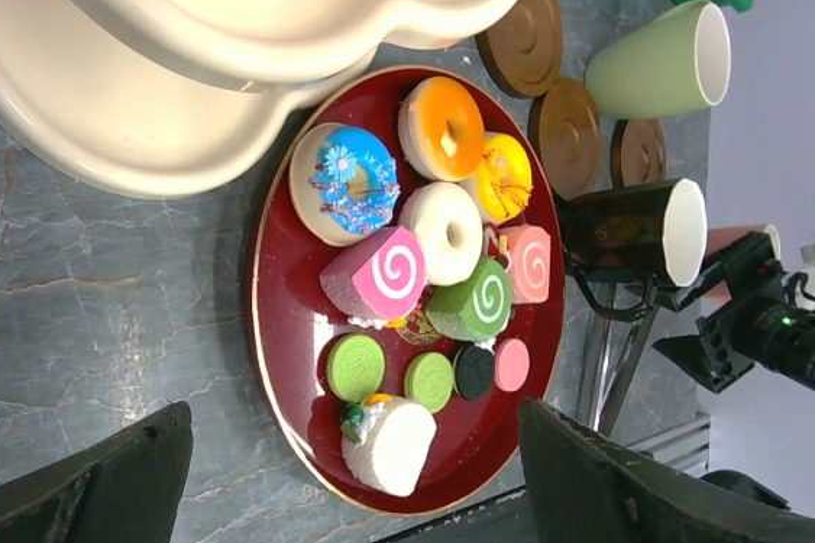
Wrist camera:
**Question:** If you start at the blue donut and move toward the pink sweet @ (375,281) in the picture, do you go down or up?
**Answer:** down

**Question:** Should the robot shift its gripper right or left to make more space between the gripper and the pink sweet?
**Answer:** left

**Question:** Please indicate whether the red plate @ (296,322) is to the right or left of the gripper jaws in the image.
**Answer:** left

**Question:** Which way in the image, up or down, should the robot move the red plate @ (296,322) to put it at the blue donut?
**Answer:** up

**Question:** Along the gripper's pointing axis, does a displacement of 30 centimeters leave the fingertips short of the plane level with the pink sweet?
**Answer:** no

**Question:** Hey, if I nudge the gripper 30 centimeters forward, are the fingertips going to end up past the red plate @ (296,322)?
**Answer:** yes

